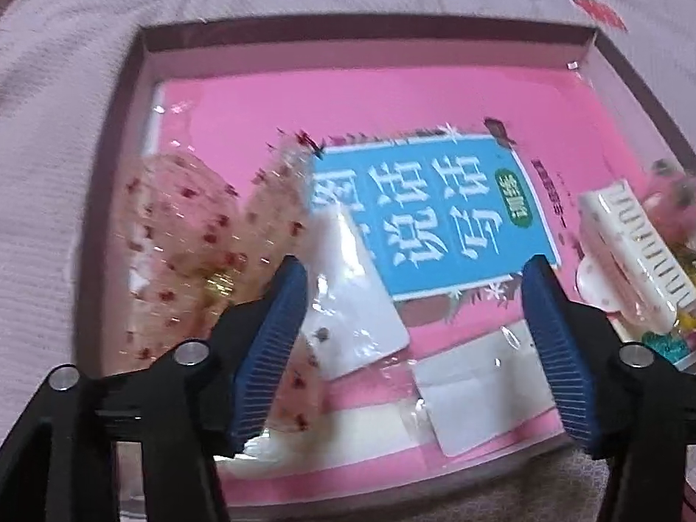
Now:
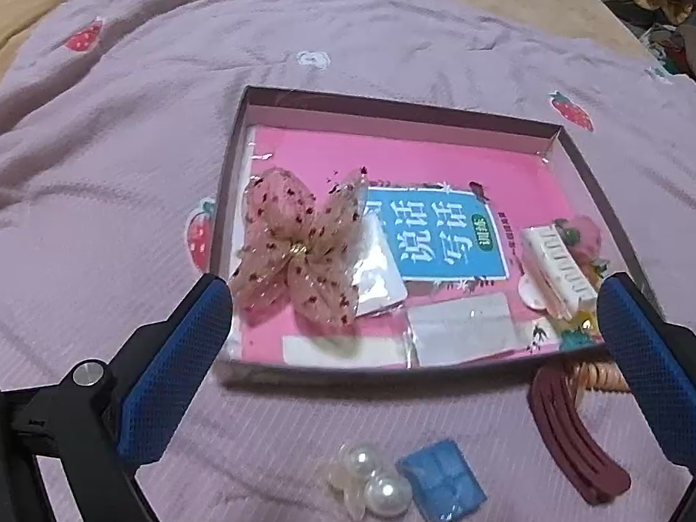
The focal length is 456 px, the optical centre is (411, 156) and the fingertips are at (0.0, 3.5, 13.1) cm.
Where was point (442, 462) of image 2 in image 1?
out of view
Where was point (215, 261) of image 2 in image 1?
[89, 328]
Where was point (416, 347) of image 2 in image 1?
[433, 423]
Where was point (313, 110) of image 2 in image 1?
[242, 45]
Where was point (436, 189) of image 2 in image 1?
[436, 138]
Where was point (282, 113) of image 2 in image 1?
[198, 56]
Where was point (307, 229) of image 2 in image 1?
[223, 254]
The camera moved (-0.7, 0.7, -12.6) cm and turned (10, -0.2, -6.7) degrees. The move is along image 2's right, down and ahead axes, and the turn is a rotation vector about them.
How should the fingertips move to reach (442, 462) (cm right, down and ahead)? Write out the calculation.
Match in image 1: out of view, so can't triangulate
Estimated depth ≈ 19.5 cm
Right of the camera ≈ 1.6 cm
Down from the camera ≈ 15.8 cm
From the fingertips = (right, down, depth) − fingertips = (1.6, 15.8, 19.5) − (0.0, 3.5, 13.1) = (1.6, 12.3, 6.4) cm
Between the fingers? no
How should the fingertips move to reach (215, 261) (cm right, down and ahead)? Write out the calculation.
Match in image 1: (89, 328)
Lens distortion: too large to triangulate
Estimated depth ≈ 23.7 cm
Right of the camera ≈ -11.2 cm
Down from the camera ≈ 6.0 cm
From the fingertips = (right, down, depth) − fingertips = (-11.2, 6.0, 23.7) − (0.0, 3.5, 13.1) = (-11.2, 2.5, 10.6) cm
Between the fingers? no
